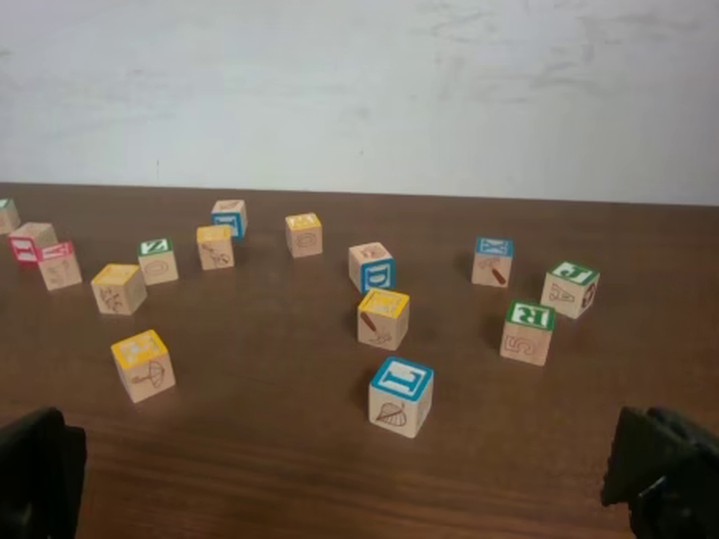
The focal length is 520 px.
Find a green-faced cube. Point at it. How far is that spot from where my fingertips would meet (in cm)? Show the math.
Where the fingertips would meet: at (319, 440), depth ≈ 9.5 cm
Green-faced cube: at (570, 279), depth ≈ 40.9 cm
Ahead = object depth − fingertip depth = 40.9 − 9.5 = 31.4 cm
Right of the fingertips ≈ 19.9 cm
Down from the fingertips ≈ -1.3 cm
Total distance = √(ahead² + right² + down²) = √(31.4² + 19.9² + (-1.3)²) = 37.2 cm
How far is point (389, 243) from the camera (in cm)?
53.4
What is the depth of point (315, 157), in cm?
63.6
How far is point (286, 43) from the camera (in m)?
0.576
